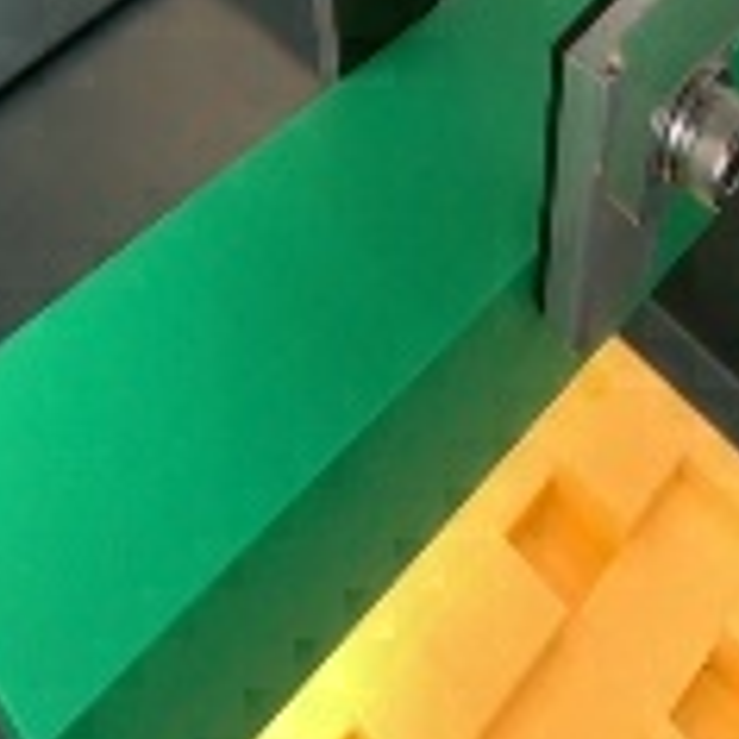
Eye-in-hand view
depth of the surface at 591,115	122 millimeters
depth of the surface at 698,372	428 millimeters
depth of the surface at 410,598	330 millimeters
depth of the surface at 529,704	320 millimeters
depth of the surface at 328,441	126 millimeters
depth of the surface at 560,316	145 millimeters
